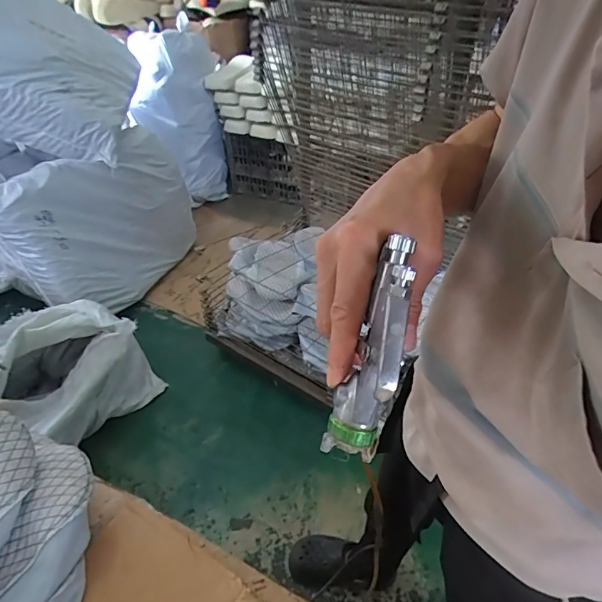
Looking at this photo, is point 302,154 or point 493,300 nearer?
point 493,300

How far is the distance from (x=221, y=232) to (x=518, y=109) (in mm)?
2327

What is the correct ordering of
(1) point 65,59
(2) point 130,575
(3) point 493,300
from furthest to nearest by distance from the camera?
1. (1) point 65,59
2. (2) point 130,575
3. (3) point 493,300

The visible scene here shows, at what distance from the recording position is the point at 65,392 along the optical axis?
149.2 cm

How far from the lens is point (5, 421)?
0.558m

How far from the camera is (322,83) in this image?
156.6 centimetres

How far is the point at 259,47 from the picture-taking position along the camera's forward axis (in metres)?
1.391

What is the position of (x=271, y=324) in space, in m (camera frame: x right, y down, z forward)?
(-0.103, 0.083, 1.511)

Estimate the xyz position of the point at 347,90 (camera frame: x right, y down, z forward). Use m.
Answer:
(0.149, -0.682, 1.415)

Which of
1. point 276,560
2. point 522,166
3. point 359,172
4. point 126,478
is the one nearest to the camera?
point 522,166

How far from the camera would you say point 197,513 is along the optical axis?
1343mm

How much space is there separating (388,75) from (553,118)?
1.188 m

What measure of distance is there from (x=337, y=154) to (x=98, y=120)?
0.992m

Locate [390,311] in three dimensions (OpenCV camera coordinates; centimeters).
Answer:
(4.8, 0.6, 23.5)

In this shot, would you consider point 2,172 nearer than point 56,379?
No

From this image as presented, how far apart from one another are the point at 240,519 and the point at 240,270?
31.71 inches

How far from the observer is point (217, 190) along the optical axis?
265.1 centimetres

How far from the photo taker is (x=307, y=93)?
1.580 meters

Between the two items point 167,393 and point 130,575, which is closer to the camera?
point 130,575

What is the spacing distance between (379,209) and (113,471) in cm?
147.9

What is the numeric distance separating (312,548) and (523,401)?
1.064 meters

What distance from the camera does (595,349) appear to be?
0.239 m

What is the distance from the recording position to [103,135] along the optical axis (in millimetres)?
1807
